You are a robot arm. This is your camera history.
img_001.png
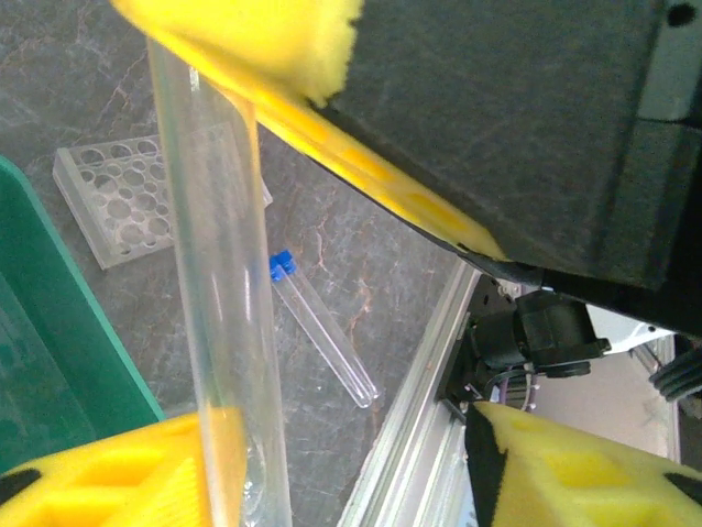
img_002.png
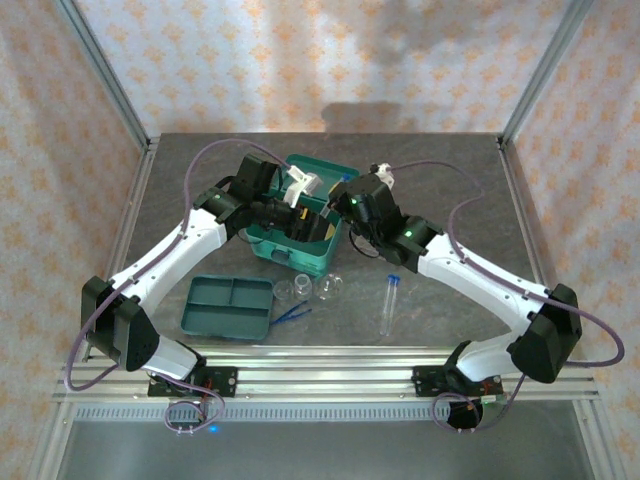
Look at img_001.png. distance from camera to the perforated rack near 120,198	29.4 cm.
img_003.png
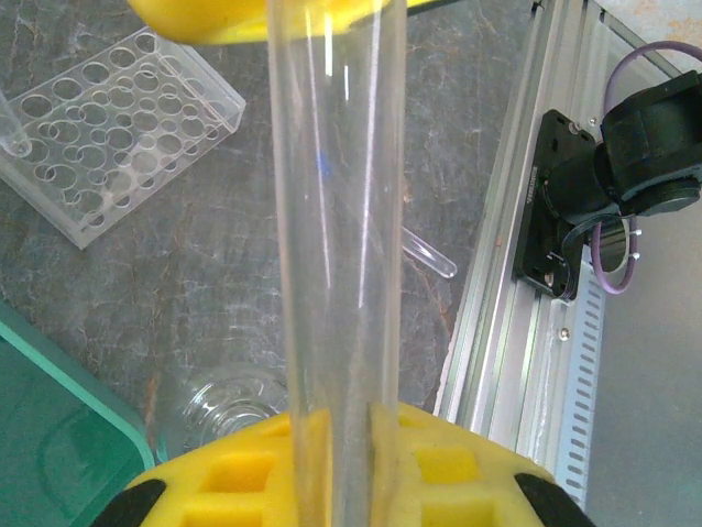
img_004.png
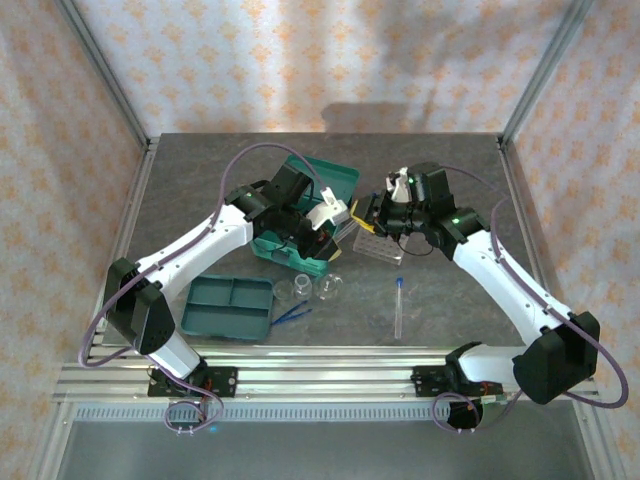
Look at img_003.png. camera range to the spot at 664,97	30.3 cm.
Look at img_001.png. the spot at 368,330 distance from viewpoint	42.7 cm.
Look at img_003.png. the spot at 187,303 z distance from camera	27.1 cm.
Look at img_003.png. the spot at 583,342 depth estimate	40.7 cm.
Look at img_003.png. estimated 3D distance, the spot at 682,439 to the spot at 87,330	53.8 cm.
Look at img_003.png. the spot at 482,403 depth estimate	34.4 cm.
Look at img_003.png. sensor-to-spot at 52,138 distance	25.4 cm.
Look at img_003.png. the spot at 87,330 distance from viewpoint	24.4 cm.
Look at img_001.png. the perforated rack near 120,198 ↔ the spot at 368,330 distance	24.6 cm.
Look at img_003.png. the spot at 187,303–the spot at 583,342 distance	35.3 cm.
